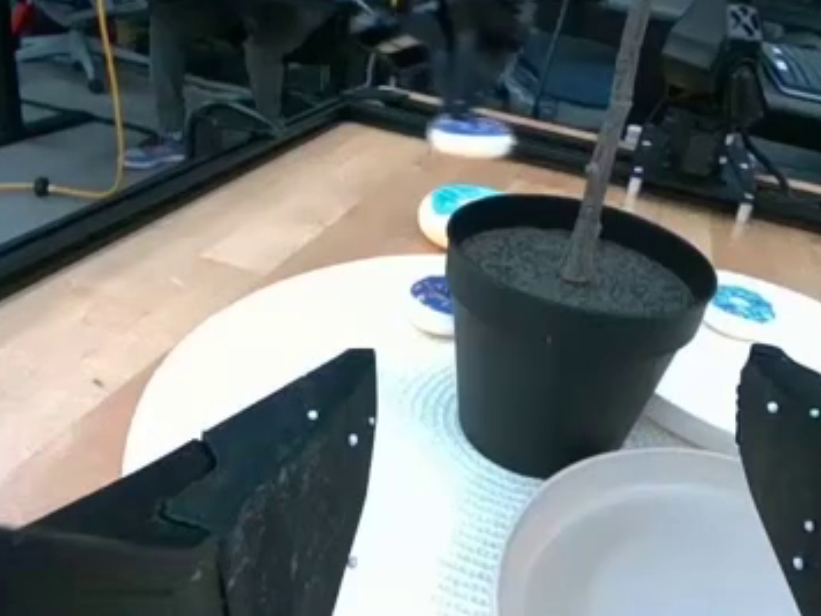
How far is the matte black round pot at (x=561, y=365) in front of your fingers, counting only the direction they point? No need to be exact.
17 centimetres
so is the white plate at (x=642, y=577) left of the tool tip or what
no
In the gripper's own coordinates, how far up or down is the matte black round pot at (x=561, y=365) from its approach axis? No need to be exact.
down 9 centimetres
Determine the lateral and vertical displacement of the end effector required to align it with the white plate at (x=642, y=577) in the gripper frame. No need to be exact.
right 5 centimetres / down 16 centimetres
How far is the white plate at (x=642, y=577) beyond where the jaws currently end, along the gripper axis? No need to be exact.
14 centimetres
